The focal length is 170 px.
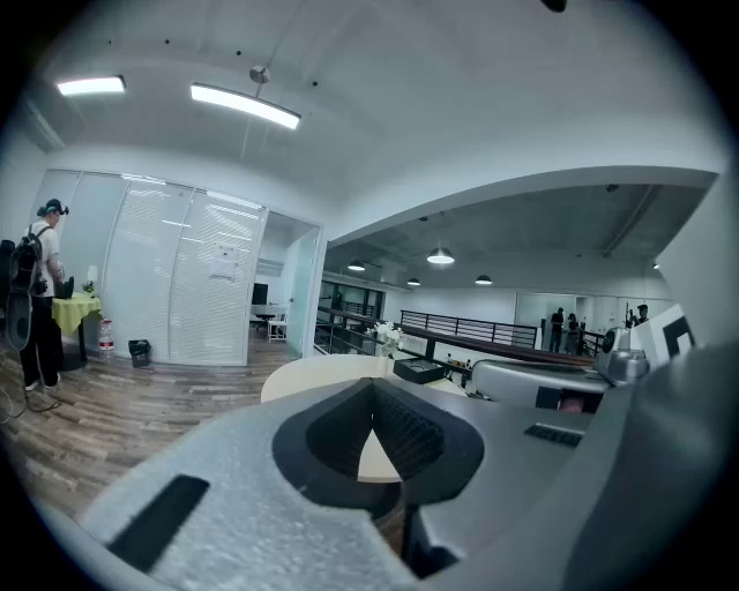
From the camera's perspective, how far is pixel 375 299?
6.254 meters

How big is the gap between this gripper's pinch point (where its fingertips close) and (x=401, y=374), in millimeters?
943

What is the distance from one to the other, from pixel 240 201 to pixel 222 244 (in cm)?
64.6

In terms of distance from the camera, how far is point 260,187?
2.034 m

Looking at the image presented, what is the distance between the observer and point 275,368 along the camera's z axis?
2257 millimetres

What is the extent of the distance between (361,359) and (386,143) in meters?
2.685

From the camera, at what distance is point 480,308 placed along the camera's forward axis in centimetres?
543.4

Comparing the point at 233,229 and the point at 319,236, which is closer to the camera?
the point at 233,229

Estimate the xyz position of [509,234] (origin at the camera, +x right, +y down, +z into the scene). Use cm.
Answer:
(324.8, -135.3, 328.4)

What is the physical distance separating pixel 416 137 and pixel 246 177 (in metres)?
2.295

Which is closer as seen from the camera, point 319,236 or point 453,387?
point 453,387

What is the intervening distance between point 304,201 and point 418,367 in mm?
2758

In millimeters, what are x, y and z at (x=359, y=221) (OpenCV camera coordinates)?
(-131, -968, 2228)

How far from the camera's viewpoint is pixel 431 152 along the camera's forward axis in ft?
4.632

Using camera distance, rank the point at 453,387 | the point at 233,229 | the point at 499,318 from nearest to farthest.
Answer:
the point at 453,387 → the point at 233,229 → the point at 499,318

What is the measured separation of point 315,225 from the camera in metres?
2.647

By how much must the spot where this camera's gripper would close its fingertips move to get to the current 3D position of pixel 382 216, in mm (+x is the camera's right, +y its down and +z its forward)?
(143, -929, 1772)

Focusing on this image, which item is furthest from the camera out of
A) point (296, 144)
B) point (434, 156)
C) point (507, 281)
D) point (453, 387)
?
point (507, 281)

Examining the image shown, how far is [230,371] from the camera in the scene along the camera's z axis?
182.4 cm

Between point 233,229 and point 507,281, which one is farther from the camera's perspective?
point 507,281

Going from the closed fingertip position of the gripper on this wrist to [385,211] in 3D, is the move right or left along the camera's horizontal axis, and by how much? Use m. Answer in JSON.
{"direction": "right", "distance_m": 0.168}

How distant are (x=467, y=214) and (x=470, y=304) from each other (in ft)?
12.239

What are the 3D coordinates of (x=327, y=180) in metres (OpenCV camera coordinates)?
(-0.719, -1.930, 2.634)

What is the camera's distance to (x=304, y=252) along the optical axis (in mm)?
3040

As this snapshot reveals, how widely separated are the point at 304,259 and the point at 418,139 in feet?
8.278

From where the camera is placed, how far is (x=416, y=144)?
1.561 meters

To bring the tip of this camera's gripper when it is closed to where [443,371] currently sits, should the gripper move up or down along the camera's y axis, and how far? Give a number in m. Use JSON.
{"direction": "down", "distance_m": 0.413}
